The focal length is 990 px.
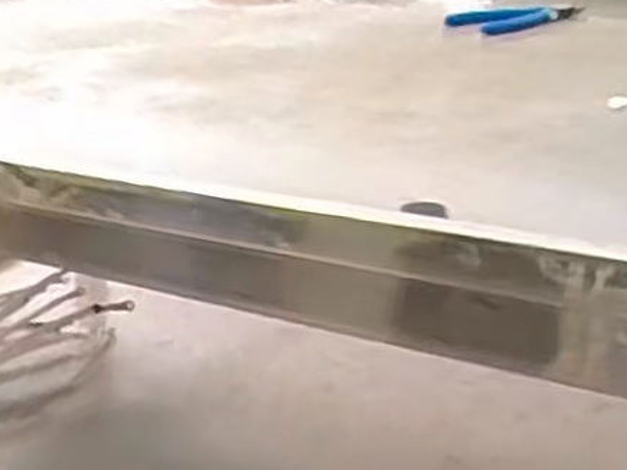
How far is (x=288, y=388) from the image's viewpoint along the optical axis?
114.4cm

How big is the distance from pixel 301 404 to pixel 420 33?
0.426 meters

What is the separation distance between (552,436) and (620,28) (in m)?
0.410

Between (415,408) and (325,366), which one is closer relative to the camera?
(415,408)

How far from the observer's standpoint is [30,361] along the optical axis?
123.7 cm

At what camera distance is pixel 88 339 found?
4.138ft

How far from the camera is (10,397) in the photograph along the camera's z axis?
3.943 ft

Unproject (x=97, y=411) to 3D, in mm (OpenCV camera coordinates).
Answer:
(-252, 206, 1141)

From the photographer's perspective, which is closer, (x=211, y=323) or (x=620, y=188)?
(x=620, y=188)

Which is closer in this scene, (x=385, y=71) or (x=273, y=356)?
(x=385, y=71)

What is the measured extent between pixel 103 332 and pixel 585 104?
2.498 feet

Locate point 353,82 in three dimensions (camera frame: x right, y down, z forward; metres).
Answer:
(0.032, -0.122, 0.795)

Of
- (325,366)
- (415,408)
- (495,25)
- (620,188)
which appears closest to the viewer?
(620,188)

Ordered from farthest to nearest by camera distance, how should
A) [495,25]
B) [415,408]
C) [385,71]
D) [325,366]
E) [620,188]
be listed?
[325,366] → [415,408] → [495,25] → [385,71] → [620,188]

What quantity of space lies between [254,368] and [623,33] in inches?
22.16

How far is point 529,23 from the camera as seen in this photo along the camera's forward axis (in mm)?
1003

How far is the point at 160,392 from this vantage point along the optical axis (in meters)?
1.154

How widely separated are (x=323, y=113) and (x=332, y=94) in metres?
0.059

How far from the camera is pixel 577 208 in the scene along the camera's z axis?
510 mm

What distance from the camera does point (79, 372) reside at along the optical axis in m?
1.224

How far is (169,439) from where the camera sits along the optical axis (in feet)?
3.539

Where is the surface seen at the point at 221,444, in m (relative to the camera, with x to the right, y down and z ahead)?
(-0.099, 0.225, 1.055)

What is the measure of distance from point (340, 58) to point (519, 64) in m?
0.159
